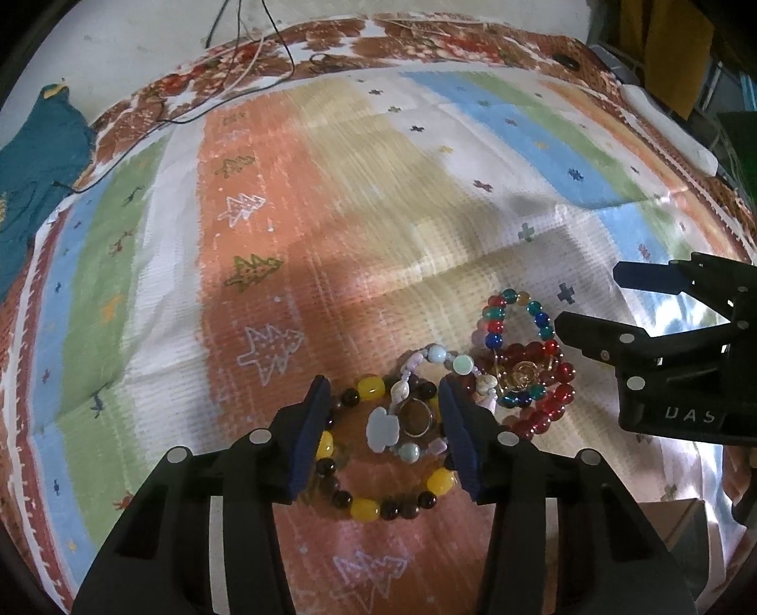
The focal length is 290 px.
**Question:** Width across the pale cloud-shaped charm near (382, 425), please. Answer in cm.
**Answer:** Approximately 1.6 centimeters.

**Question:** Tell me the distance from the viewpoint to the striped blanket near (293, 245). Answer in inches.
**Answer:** Approximately 7.4 inches.

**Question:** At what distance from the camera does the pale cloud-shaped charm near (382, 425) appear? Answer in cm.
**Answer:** That's 13.5 centimeters.

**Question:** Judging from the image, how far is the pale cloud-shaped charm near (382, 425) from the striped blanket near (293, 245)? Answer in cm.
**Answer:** I get 12.9 centimeters.

